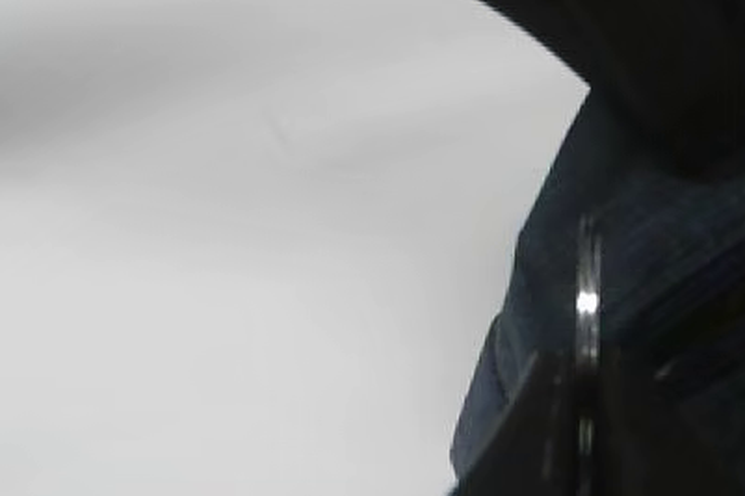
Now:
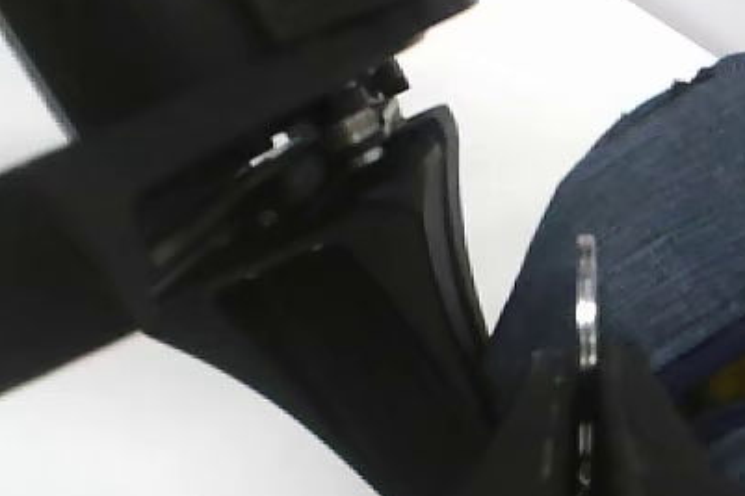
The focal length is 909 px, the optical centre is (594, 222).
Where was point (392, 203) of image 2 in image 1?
moved
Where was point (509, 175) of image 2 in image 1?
hidden
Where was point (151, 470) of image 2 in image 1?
[220, 338]
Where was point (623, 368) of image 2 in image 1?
on the gripper
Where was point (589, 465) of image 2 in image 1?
on the gripper
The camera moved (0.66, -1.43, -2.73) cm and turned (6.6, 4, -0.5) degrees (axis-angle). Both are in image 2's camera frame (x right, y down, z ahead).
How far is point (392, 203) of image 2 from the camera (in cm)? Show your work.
Match in image 1: it moved, so can't triangulate
Depth by eye ≈ 15.6 cm
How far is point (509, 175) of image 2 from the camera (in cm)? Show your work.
Match in image 1: hidden, so can't triangulate
Depth by eye ≈ 54.8 cm
